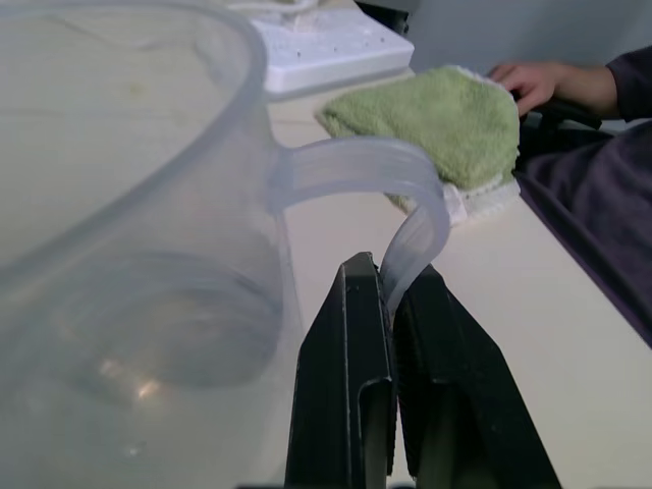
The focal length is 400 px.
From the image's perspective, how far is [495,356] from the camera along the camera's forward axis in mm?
62

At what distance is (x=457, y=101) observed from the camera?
32.5 centimetres

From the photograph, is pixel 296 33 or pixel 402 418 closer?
pixel 402 418

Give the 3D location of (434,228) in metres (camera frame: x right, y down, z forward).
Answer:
(0.021, -0.003, 0.075)

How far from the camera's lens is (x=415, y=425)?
6.3 cm

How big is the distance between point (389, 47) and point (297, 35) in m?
0.099

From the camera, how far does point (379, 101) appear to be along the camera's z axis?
30.9 centimetres

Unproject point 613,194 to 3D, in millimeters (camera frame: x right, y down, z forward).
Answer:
(342, -60, 467)

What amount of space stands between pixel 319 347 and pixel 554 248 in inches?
10.78

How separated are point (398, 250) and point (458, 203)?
0.206 metres

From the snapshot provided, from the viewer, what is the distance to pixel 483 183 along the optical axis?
0.283 m

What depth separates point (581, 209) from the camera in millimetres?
488

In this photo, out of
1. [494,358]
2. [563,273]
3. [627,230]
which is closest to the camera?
[494,358]

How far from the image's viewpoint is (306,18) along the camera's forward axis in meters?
0.376

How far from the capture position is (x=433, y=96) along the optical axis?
32.5cm

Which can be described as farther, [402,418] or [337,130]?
[337,130]

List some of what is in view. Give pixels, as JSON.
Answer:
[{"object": "small clear cup", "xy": [132, 264]}]

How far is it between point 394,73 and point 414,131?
0.153 m
